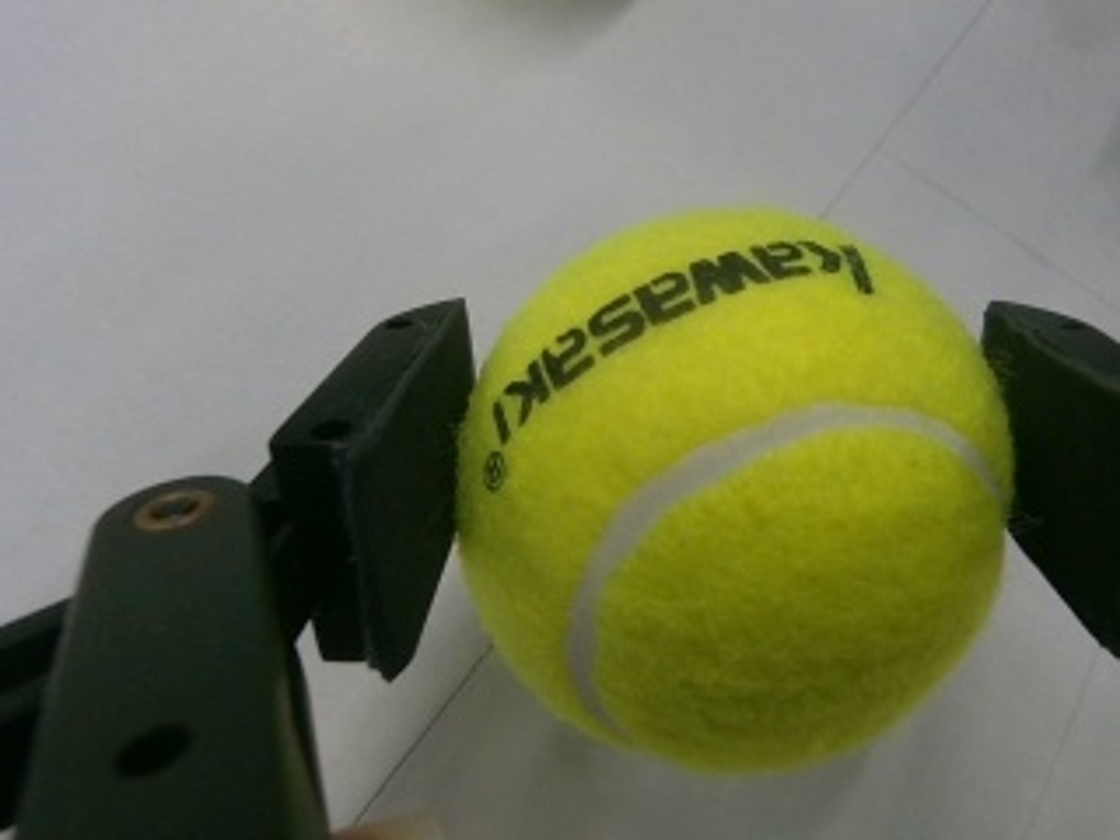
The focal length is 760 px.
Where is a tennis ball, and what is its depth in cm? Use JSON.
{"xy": [733, 446], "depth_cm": 5.9}
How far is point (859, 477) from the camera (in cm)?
6.1
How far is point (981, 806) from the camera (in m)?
0.128
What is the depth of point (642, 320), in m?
0.064
